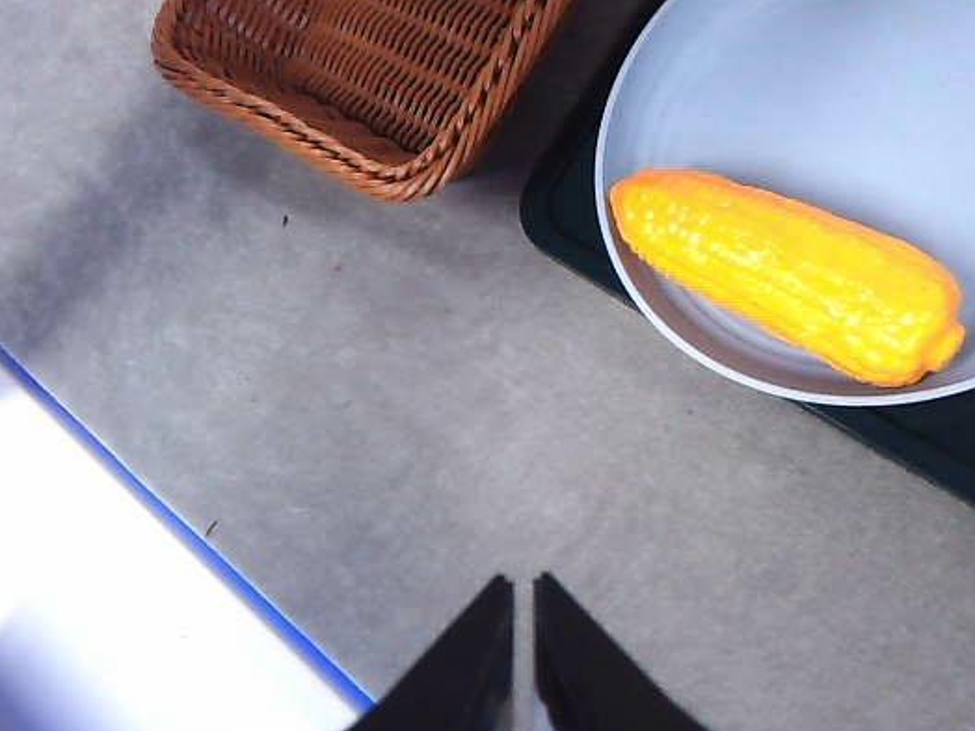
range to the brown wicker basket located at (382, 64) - 417mm
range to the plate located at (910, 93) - 325mm
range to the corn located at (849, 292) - 279mm
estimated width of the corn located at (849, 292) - 45mm
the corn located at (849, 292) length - 132mm
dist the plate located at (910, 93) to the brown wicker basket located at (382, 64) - 242mm
